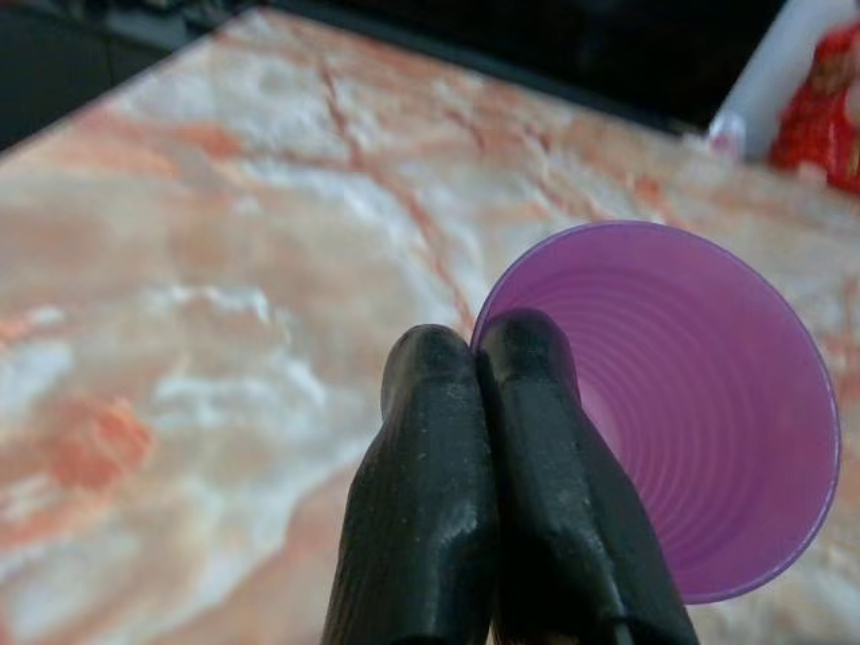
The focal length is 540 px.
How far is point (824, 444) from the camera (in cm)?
10.7
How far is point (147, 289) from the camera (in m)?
0.290
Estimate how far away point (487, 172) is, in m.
0.501
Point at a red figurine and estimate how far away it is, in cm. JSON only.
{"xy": [816, 144], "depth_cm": 103.9}
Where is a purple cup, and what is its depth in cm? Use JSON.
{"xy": [706, 389], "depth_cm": 13.5}
